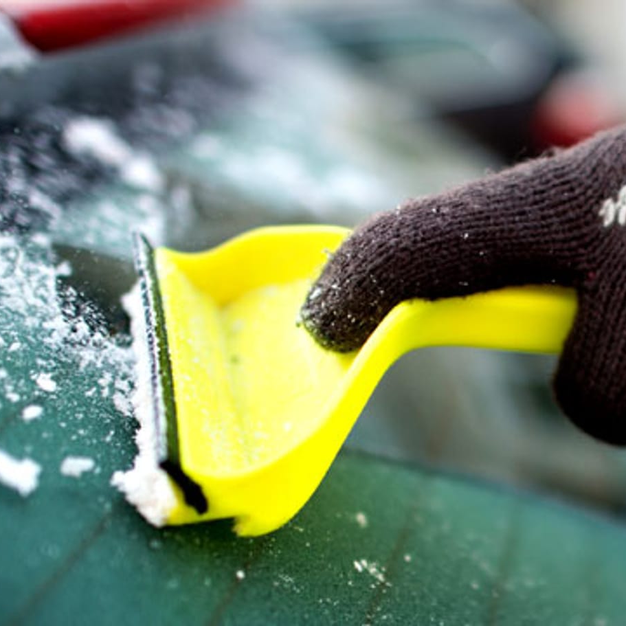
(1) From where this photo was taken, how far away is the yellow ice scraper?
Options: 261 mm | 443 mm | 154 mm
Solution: 443 mm
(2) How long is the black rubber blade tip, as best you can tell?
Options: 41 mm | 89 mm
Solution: 89 mm
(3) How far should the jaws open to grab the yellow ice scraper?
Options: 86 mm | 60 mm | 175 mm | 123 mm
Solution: 86 mm
